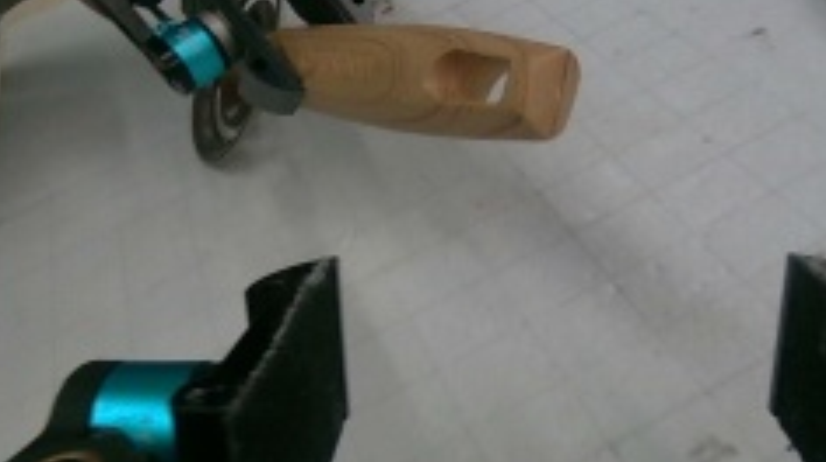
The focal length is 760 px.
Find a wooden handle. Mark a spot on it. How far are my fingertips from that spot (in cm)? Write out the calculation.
Where the fingertips would meet: pixel (544, 327), depth ≈ 11.2 cm
Wooden handle: pixel (428, 82), depth ≈ 15.8 cm
Forward = object depth - fingertip depth = 15.8 - 11.2 = 4.6 cm
Right of the fingertips ≈ -2.0 cm
Down from the fingertips ≈ -4.8 cm
Straight-line distance = √(forward² + right² + down²) = √(4.6² + (-2.0)² + (-4.8)²) = 6.9 cm
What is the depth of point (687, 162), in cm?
20.3
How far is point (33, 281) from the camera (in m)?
0.245
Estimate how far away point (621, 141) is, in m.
0.216
